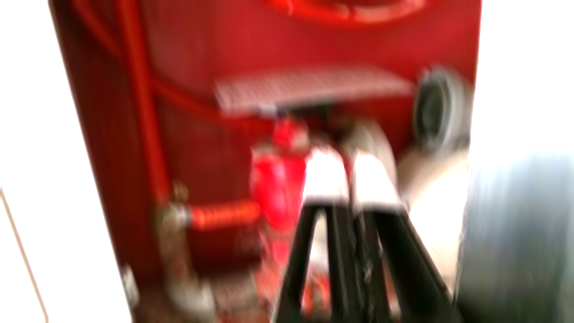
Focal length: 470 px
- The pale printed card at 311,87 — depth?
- Roughly 0.510m.
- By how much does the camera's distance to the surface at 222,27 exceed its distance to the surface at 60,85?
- 0.189m farther.
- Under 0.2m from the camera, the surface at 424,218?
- No
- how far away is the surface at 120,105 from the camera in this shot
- The surface at 120,105 sits about 0.551m away.
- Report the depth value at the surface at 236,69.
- Close to 0.595m.
